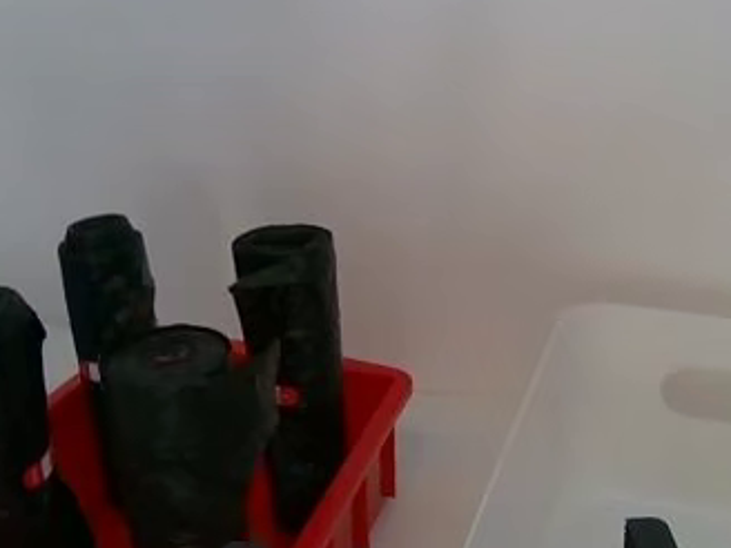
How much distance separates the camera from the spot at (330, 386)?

42.9 centimeters

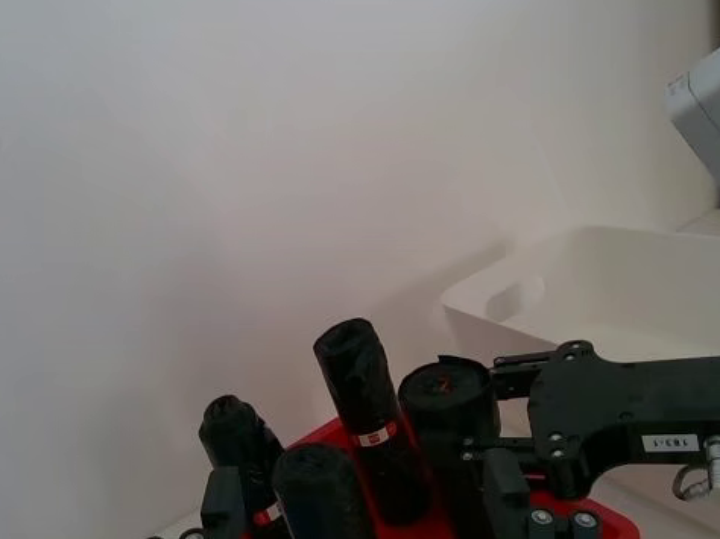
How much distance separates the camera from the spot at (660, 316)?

56.6 centimeters

